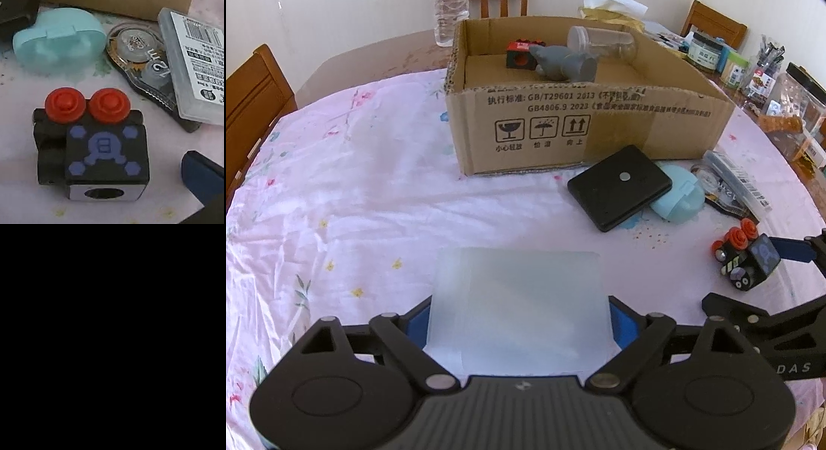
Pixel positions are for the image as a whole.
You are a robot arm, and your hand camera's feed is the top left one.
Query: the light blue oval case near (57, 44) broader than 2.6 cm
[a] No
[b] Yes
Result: b
